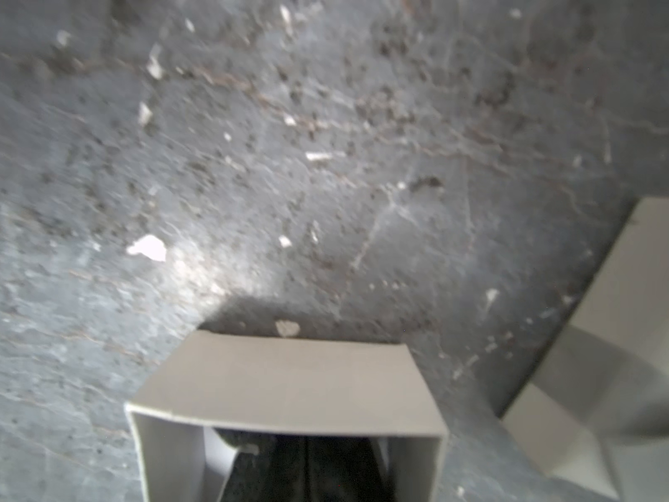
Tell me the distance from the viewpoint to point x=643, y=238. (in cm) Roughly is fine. roughly 8cm
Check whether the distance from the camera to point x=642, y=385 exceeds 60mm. yes
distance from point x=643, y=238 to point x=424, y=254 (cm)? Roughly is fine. roughly 6cm
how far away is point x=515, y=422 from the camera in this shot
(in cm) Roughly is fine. roughly 9cm
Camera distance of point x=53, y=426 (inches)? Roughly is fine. roughly 4in
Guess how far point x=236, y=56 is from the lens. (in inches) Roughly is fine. roughly 3in
